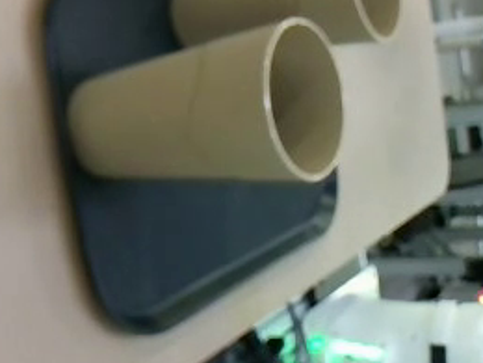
Compared with the black tray seen at (166, 242), the cup seen at (240, 107) is, in distance from the camera, closer.
For the black tray seen at (166, 242) to get to the cup seen at (240, 107), it must be dragged across the image to the right.
Vertical direction in the photo, the cup seen at (240, 107) to the black tray seen at (166, 242): down.
